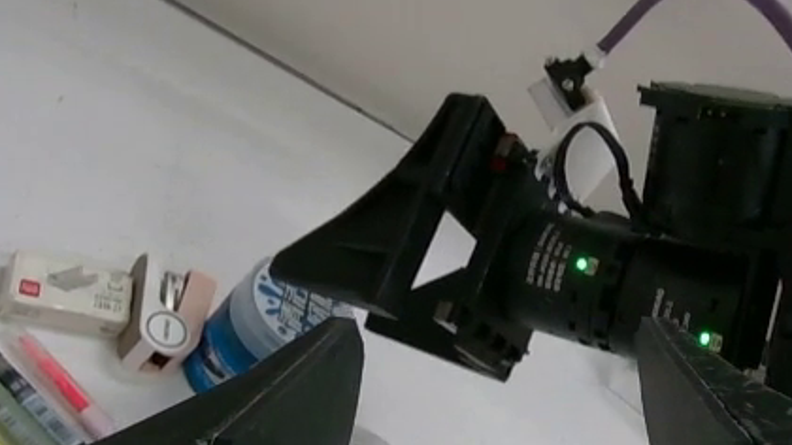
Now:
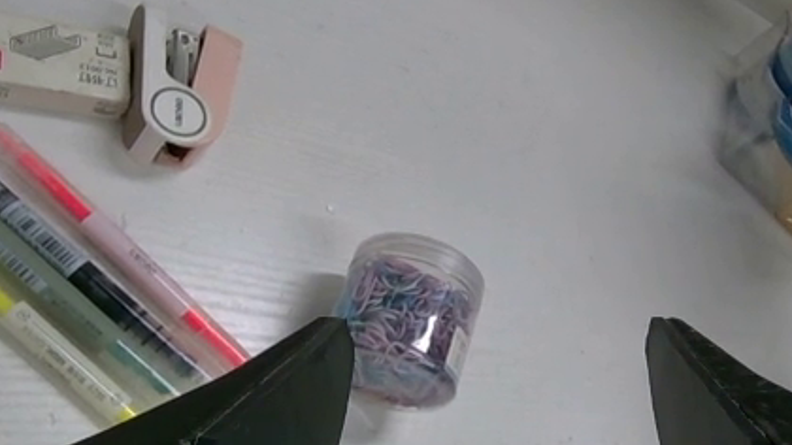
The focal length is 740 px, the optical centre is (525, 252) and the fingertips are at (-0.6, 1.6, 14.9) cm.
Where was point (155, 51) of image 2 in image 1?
[153, 285]
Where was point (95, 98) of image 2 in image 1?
[103, 320]
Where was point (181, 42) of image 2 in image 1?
[171, 281]
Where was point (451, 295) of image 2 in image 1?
out of view
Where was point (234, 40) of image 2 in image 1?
[210, 280]
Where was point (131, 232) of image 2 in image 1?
[117, 421]
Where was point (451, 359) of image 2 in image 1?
out of view
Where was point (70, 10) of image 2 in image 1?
[92, 258]
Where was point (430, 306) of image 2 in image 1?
out of view
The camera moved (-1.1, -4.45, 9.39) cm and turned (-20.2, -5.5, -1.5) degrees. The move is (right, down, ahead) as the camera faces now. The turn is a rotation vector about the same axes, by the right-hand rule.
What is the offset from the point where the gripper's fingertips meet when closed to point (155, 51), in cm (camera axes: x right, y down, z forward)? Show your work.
Match in image 1: (153, 285)
Lens distortion: small
Without the rotation = (153, 285) rotated by (20.2, 5.5, 1.5) degrees = (226, 12)
Shift in x = 226 - 155 = 71 px
Pixels from centre = 226 - 525 = -299 px
Depth = (focal length * move right - pixels from centre * move ahead) / shift = (740 * (-1.1) - (-299) * 9.39) / 71 = (-814 - (-2807.61)) / 71 = 1993.61 / 71 = 28.1 cm
Right of the camera: about -14.2 cm
Down from the camera: about -7.7 cm
From the fingertips = (right, down, depth) - fingertips = (-14.2, -7.7, 28.1) - (-0.6, 1.6, 14.9) = (-13.6, -9.3, 13.2) cm
Between the fingers? no
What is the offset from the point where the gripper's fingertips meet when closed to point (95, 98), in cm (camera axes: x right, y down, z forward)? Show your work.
Match in image 1: (103, 320)
Lens distortion: small
Without the rotation = (103, 320) rotated by (20.2, 5.5, 1.5) degrees = (183, 47)
Shift in x = 183 - 95 = 88 px
Pixels from centre = 183 - 525 = -342 px
Depth = (focal length * move right - pixels from centre * move ahead) / shift = (740 * (-1.1) - (-342) * 9.39) / 88 = (-814 - (-3211.38)) / 88 = 2397.38 / 88 = 27.2 cm
Right of the camera: about -16.0 cm
Down from the camera: about -5.7 cm
From the fingertips = (right, down, depth) - fingertips = (-16.0, -5.7, 27.2) - (-0.6, 1.6, 14.9) = (-15.4, -7.3, 12.3) cm
Between the fingers? no
